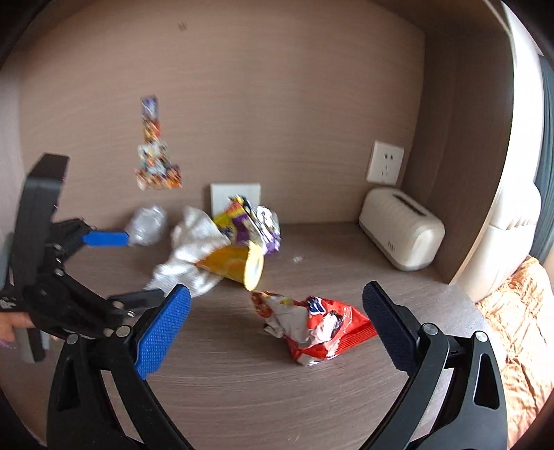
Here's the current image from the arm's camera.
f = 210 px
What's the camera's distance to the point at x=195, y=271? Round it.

27 centimetres.

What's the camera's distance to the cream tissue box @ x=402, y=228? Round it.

31 centimetres.

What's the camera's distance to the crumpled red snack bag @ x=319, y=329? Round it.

16 centimetres.

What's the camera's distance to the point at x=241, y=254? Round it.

25 centimetres.

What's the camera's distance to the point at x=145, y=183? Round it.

32 centimetres.

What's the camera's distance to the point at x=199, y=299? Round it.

25 centimetres.

